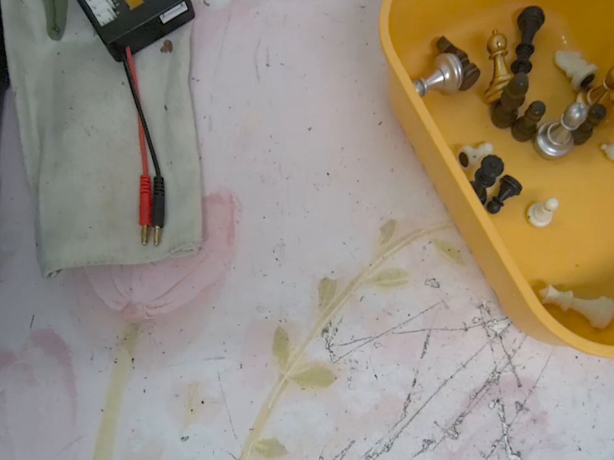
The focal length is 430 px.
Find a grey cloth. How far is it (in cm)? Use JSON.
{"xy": [77, 113], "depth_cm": 28.8}
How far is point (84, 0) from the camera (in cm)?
29.4
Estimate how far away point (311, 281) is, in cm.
28.5
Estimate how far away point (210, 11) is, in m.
0.326
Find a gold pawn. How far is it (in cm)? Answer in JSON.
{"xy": [497, 45], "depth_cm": 28.1}
